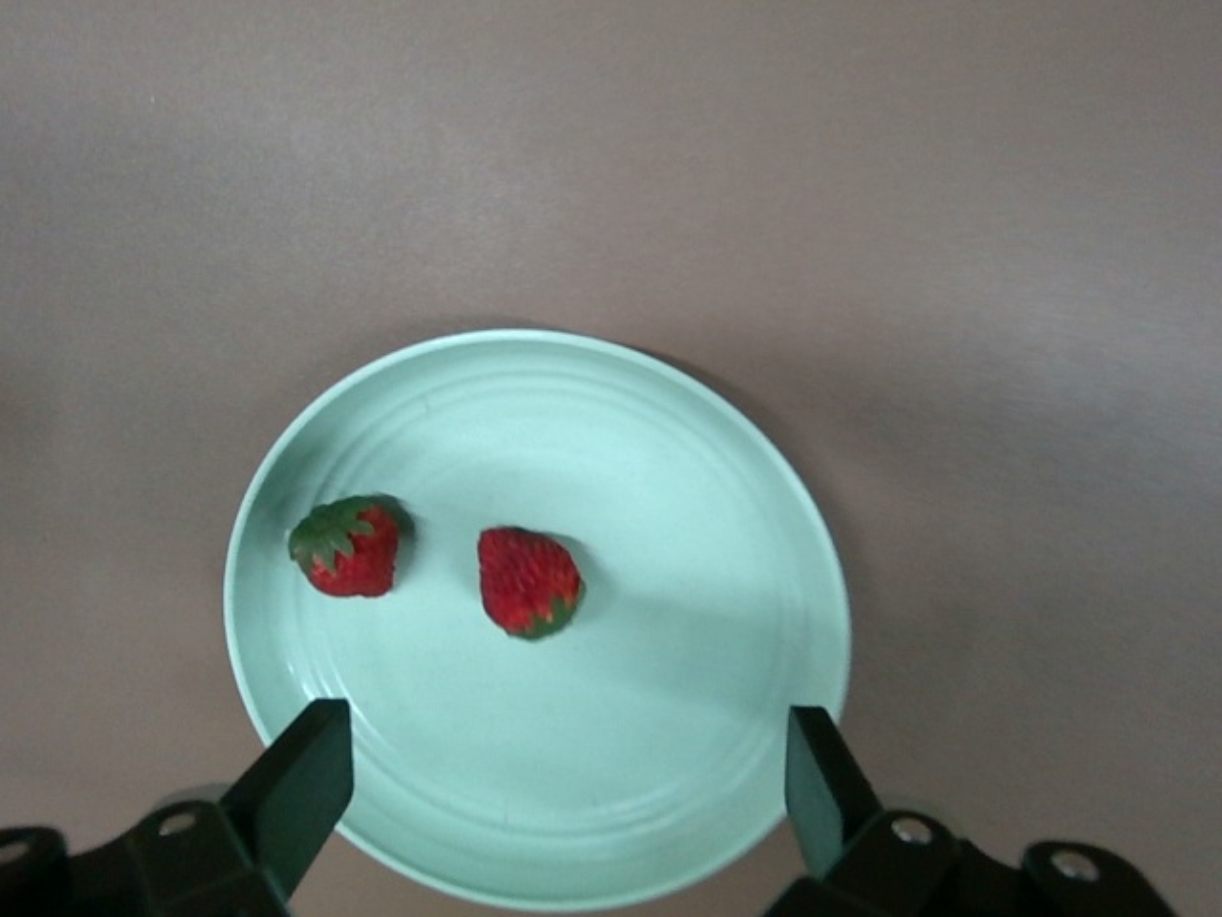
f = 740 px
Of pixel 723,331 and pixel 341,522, pixel 341,522 is higher.
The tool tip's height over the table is 9 cm.
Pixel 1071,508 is 0 cm above the table.
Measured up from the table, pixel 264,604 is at 2 cm.
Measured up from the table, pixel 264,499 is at 2 cm.
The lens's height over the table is 24 cm.
